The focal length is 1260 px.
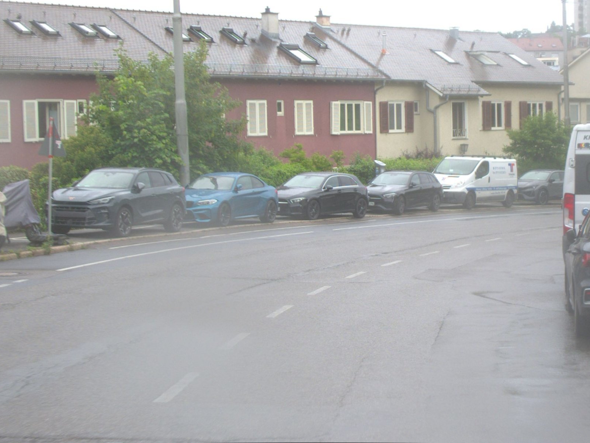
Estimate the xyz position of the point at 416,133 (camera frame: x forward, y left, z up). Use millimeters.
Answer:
(59417, -5745, 4118)

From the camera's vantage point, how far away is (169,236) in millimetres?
30157

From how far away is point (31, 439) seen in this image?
7871 mm

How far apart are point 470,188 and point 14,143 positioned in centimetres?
1670

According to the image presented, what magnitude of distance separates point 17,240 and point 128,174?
614cm

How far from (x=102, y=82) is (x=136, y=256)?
74.4 ft

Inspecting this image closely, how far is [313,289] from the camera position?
19.2 m

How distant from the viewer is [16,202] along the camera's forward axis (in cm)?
2491

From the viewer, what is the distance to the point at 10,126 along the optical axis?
43488mm

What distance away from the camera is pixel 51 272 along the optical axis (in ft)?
68.4

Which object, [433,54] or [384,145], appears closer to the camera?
[384,145]

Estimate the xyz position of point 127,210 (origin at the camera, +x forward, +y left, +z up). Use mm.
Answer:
(28641, 3789, 235)

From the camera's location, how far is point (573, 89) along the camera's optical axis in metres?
67.6

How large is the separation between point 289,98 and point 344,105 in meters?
3.44

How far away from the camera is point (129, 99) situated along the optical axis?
132 feet

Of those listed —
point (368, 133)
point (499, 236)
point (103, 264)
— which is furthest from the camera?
point (368, 133)

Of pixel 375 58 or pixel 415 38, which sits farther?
pixel 415 38

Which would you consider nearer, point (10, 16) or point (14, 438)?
point (14, 438)

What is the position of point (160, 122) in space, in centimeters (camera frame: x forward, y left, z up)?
(3750, 398, 291)

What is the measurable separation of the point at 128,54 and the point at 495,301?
25192mm

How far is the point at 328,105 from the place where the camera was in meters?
55.2

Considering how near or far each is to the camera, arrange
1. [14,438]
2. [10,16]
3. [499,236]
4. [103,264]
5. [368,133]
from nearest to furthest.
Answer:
1. [14,438]
2. [103,264]
3. [499,236]
4. [10,16]
5. [368,133]

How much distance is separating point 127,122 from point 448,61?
28.2 m
